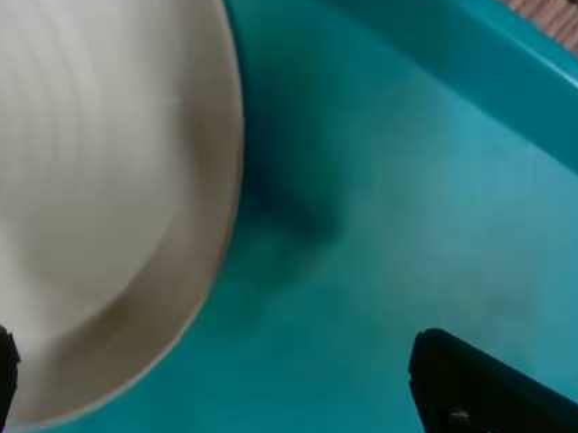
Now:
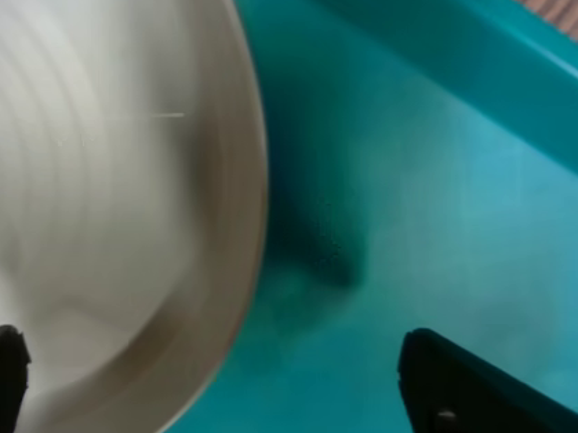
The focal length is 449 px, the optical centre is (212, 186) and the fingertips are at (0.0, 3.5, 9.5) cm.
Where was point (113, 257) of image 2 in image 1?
[106, 220]
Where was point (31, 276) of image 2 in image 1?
[32, 237]
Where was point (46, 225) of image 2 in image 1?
[46, 194]
